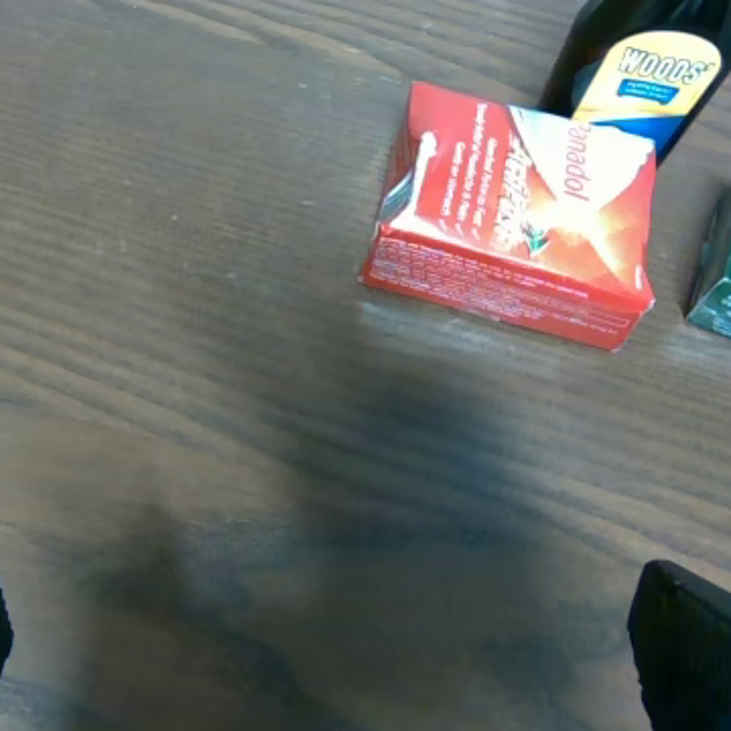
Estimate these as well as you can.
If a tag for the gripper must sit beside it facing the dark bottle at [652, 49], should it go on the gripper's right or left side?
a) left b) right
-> b) right
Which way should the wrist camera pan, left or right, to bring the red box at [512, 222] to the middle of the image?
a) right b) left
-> a) right
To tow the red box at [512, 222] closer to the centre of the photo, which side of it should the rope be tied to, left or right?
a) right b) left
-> b) left
